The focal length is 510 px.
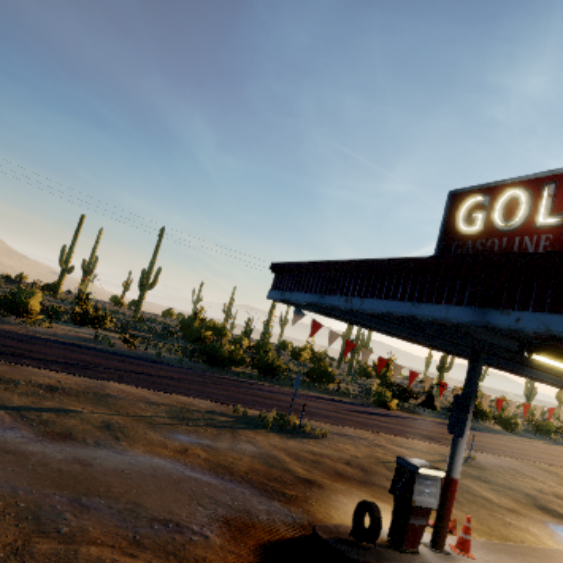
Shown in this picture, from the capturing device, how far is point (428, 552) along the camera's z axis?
9645 mm

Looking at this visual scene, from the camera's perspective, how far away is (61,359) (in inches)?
765

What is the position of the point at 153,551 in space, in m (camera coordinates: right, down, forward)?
(-1.77, 3.74, 7.29)

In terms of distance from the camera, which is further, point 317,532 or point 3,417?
point 3,417

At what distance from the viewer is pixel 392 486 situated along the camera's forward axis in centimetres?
971

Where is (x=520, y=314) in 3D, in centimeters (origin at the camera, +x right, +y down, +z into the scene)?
(243, 33, 511)

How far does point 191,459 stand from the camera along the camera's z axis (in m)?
11.9

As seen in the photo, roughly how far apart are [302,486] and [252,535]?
136 inches

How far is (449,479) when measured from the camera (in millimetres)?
9969

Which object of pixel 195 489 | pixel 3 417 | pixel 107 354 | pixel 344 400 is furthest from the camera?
pixel 344 400

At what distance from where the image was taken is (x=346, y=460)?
1574 cm

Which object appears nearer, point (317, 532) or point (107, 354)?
point (317, 532)

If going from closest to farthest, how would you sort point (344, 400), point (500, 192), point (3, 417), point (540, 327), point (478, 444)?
1. point (540, 327)
2. point (500, 192)
3. point (3, 417)
4. point (478, 444)
5. point (344, 400)

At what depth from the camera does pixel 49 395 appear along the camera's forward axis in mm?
13920

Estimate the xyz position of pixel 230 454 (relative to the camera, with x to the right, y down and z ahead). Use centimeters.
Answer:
(-126, 437, 1314)

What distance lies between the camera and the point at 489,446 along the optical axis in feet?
89.9

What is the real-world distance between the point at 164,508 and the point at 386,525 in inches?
198

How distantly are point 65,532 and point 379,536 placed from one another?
565 cm

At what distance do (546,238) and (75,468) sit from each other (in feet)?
29.4

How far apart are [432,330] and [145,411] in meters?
9.12

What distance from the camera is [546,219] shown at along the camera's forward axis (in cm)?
761

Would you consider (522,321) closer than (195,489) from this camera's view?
Yes

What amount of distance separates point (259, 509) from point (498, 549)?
534 centimetres
